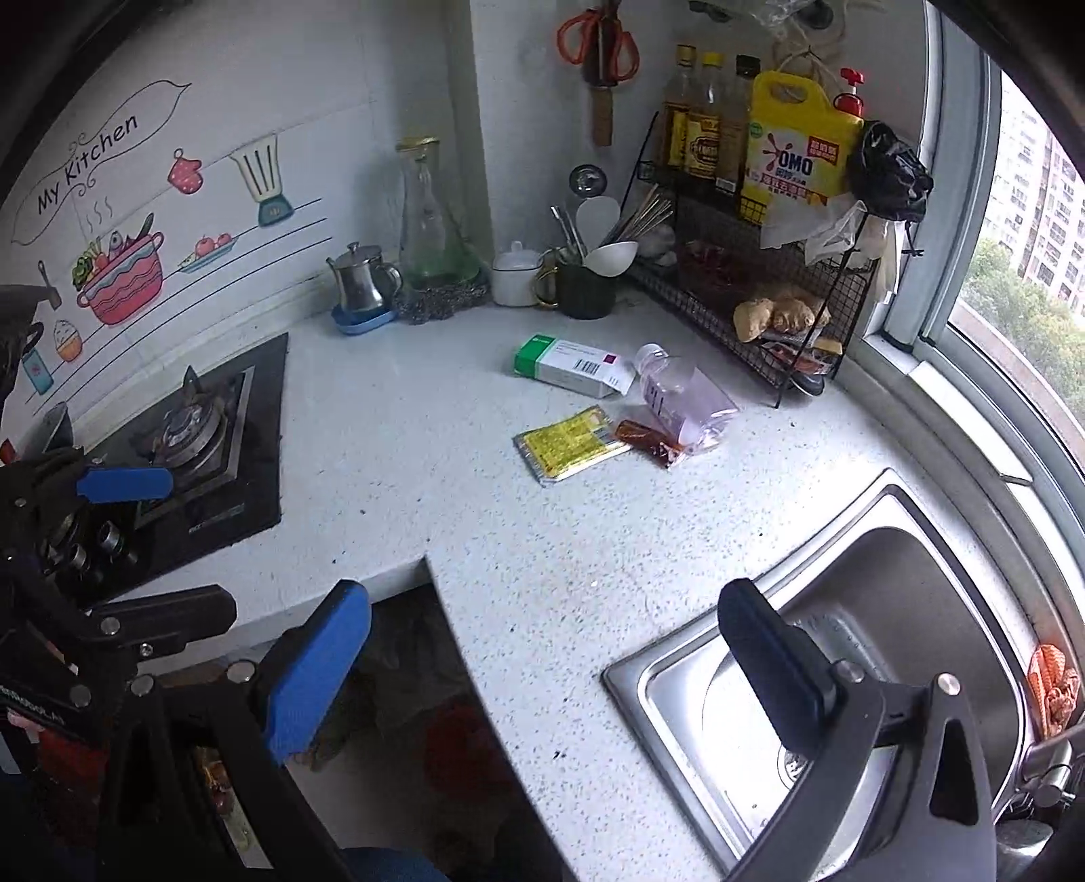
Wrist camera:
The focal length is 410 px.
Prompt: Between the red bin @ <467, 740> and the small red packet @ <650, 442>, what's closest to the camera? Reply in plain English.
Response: Of the red bin @ <467, 740> and the small red packet @ <650, 442>, the lower depth value goes to the small red packet.

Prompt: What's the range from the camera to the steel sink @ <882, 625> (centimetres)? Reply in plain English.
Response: The steel sink @ <882, 625> is at a depth of 26 centimetres.

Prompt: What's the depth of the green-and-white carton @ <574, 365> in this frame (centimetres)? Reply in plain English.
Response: Measured from the camera, the green-and-white carton @ <574, 365> is 44 centimetres away.

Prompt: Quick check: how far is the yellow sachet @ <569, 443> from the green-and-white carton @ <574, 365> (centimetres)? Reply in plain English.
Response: Taking depth into account, the yellow sachet @ <569, 443> and the green-and-white carton @ <574, 365> are 10 centimetres apart.

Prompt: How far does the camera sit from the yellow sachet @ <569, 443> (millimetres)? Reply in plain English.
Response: The z-distance from the camera to the yellow sachet @ <569, 443> is 391 millimetres.

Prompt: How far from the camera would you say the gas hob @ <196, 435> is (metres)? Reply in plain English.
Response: The gas hob @ <196, 435> has a depth from the camera of 0.38 metres.

